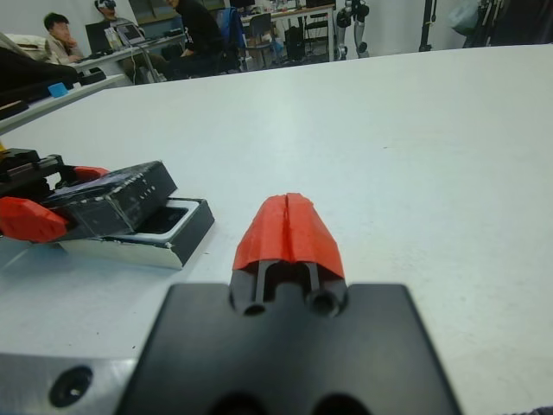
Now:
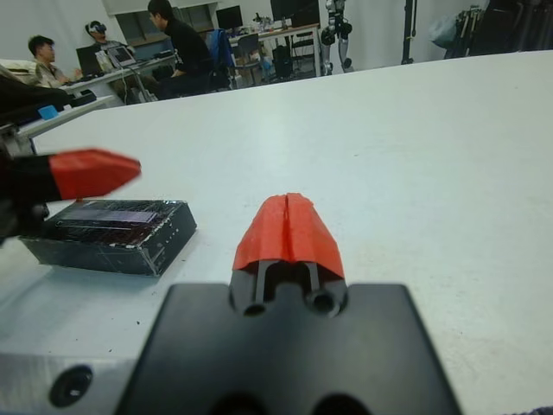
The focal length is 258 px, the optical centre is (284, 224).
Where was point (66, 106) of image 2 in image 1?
[75, 84]
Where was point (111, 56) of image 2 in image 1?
[121, 33]
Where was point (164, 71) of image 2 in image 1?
[173, 50]
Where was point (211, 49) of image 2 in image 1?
[222, 28]
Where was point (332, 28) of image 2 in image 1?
[348, 9]
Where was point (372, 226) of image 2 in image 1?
[403, 227]
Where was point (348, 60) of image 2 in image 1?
[363, 45]
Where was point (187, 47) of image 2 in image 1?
[198, 26]
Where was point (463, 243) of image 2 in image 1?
[502, 251]
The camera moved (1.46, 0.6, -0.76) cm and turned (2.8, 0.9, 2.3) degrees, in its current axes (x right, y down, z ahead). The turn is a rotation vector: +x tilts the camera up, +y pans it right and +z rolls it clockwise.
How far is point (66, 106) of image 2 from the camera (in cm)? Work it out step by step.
Match in image 1: (75, 84)
Lens distortion: small
With the camera's turn undone = (75, 84) rotated by (-2.8, -0.9, -2.3) degrees = (68, 107)
Shift in x = 68 - 66 = 2 px, too small to triangulate
Estimated depth: about 98.6 cm
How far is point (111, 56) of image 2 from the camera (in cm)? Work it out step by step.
Match in image 1: (121, 33)
Lens distortion: small
With the camera's turn undone = (121, 33) rotated by (-2.8, -0.9, -2.3) degrees = (114, 57)
Shift in x = 114 - 111 = 3 px, too small to triangulate
Estimated depth: about 223.6 cm
